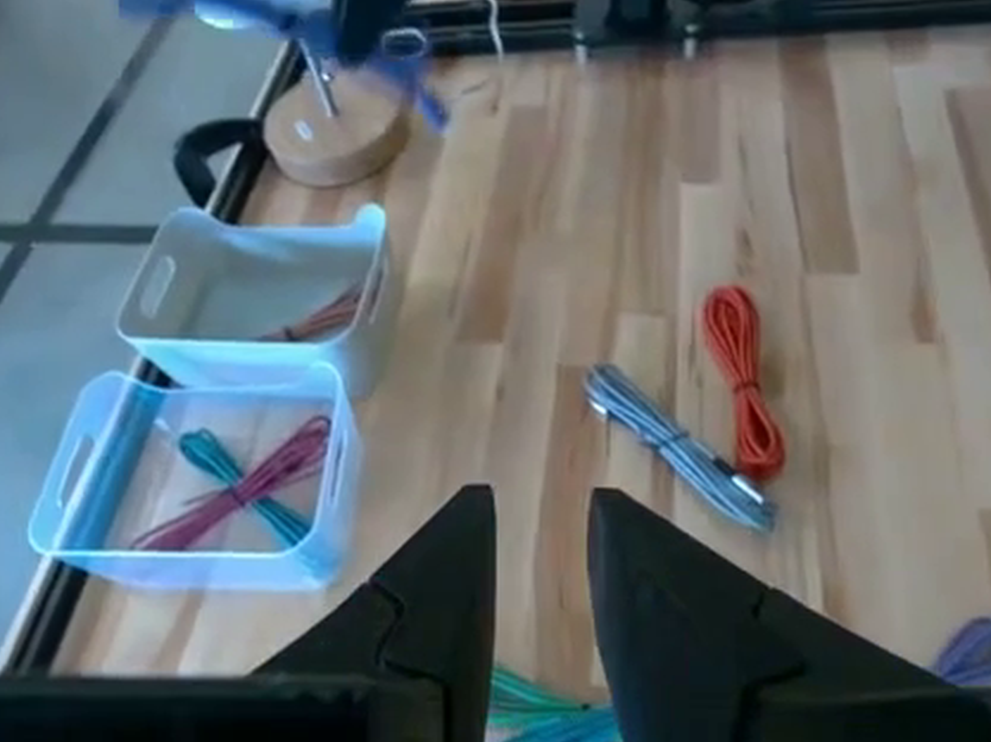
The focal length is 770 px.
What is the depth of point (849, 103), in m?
0.68
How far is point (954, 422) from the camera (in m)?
0.50
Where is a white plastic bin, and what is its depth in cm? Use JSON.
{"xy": [231, 281], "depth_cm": 67.8}
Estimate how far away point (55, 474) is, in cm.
51.3
